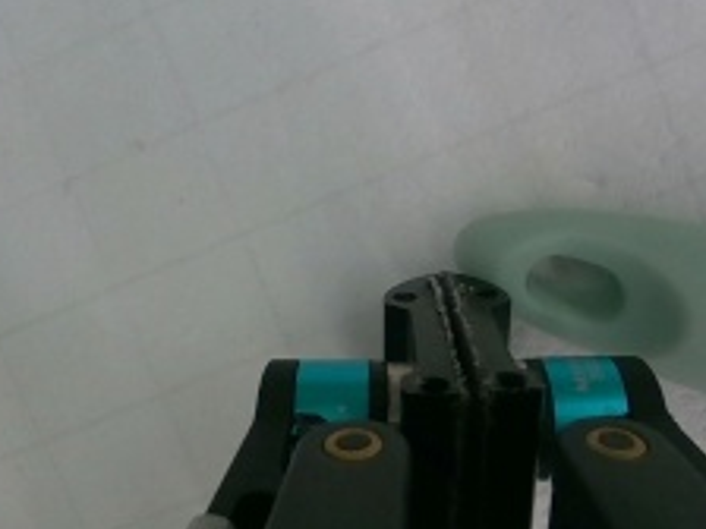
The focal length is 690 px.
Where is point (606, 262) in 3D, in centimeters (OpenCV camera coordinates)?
(3.5, 0.0, 9.3)

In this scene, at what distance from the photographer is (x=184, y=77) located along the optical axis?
0.370ft

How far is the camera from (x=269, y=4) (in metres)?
0.11

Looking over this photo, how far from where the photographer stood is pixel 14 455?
11.9cm

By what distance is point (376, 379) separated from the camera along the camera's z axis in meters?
0.07

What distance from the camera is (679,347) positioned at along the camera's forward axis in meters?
0.09

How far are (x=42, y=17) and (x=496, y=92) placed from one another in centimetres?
7.4

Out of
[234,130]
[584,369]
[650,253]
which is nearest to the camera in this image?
[584,369]

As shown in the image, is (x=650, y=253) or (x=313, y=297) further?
(x=313, y=297)

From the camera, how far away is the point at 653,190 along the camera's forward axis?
108mm

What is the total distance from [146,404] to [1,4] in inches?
2.73

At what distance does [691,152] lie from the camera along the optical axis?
107 millimetres

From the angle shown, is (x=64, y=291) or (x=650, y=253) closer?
(x=650, y=253)

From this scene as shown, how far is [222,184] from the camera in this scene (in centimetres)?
11.3

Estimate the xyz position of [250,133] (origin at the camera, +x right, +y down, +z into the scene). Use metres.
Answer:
(-0.016, -0.021, 0.112)

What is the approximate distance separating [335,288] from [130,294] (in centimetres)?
3.4

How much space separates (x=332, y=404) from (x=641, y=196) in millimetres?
67

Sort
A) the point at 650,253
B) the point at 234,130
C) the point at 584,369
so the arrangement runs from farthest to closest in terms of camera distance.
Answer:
the point at 234,130
the point at 650,253
the point at 584,369

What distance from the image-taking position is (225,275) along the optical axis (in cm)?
11.4

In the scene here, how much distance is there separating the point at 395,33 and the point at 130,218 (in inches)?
2.06

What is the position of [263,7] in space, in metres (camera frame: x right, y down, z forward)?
(-0.014, -0.040, 0.111)

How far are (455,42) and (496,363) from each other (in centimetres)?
6.0
